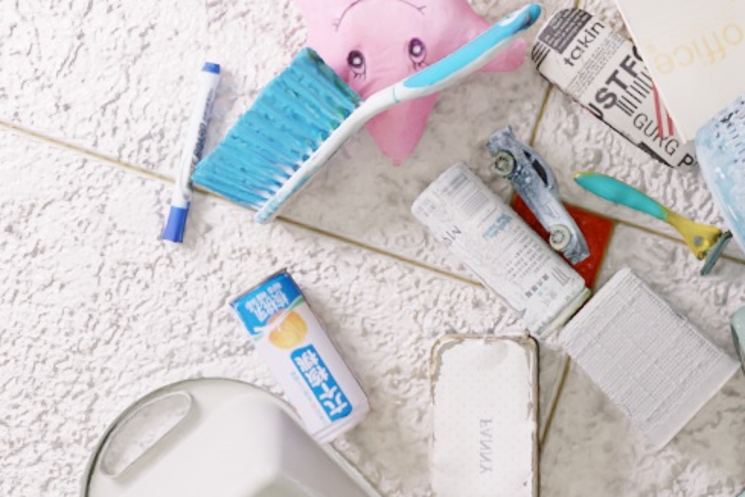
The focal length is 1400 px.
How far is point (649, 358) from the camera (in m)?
1.022
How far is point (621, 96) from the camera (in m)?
1.059
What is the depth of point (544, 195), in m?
1.067
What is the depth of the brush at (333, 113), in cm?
102.4
